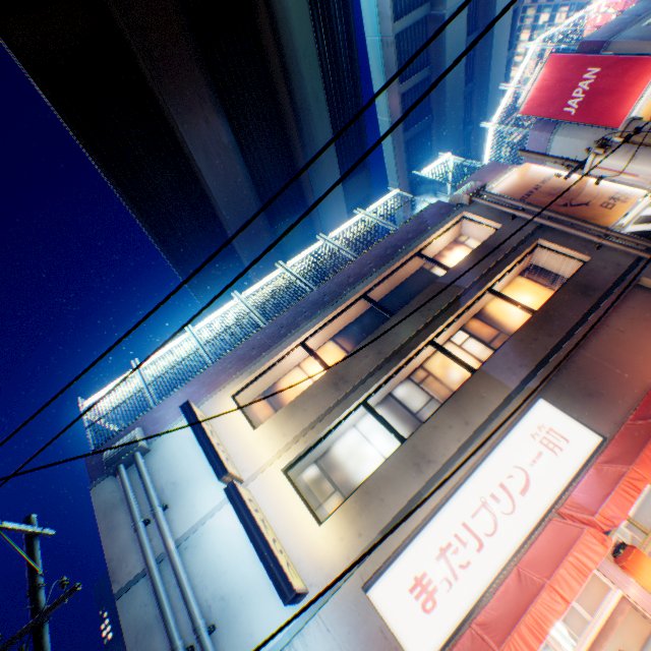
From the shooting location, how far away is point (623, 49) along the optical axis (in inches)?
529

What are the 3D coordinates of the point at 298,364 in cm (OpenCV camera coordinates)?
(-94, 137, 1139)

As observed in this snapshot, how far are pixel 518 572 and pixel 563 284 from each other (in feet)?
26.7

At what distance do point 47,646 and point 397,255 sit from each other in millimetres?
12563

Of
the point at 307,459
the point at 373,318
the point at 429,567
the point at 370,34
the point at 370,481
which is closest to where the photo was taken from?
the point at 429,567

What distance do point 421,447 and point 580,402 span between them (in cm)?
409

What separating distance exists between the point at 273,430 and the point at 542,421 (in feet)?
22.3

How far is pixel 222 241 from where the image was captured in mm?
23031

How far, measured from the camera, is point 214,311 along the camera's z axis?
2603 cm

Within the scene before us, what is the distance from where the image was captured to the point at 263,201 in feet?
76.6

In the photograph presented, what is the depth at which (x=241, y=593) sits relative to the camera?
22.4 ft

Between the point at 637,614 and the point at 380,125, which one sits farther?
the point at 380,125

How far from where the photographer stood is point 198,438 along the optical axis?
8.24 metres

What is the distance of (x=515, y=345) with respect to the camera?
901 cm

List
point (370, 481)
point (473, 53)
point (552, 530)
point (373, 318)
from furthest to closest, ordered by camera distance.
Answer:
point (473, 53), point (373, 318), point (370, 481), point (552, 530)

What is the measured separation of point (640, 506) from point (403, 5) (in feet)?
93.3

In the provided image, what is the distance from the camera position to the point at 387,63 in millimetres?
23047

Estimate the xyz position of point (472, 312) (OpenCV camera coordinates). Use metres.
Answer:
(5.00, -0.43, 11.06)

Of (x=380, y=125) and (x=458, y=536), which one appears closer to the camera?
(x=458, y=536)

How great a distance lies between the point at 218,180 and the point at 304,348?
1364 centimetres

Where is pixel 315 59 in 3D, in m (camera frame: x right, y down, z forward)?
(-0.56, -15.44, 18.89)

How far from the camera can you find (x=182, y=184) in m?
19.5

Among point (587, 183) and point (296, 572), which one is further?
point (587, 183)
